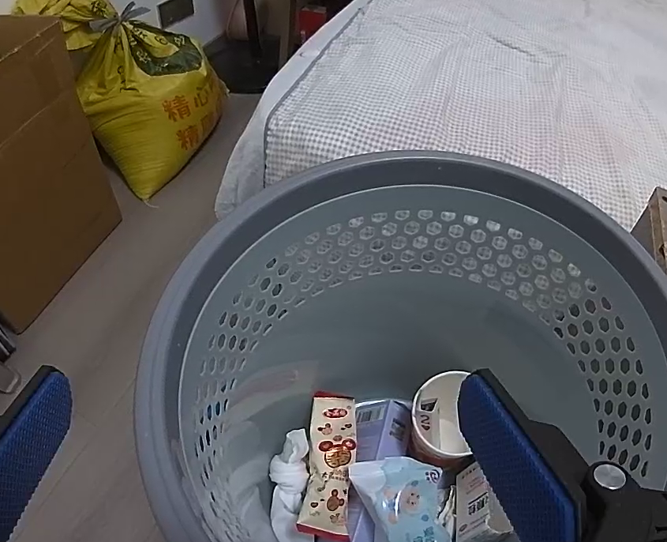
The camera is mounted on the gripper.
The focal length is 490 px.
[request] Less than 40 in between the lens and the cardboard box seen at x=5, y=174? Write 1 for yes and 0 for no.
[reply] 1
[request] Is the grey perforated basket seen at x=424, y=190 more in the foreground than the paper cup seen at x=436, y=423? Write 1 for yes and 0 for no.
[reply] 1
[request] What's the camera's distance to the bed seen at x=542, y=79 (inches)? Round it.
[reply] around 23 in
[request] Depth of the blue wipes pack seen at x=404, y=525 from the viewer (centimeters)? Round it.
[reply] around 31 cm
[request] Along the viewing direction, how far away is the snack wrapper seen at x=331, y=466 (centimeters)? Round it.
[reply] around 35 cm
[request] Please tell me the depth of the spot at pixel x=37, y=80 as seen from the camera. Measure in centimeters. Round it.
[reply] around 69 cm
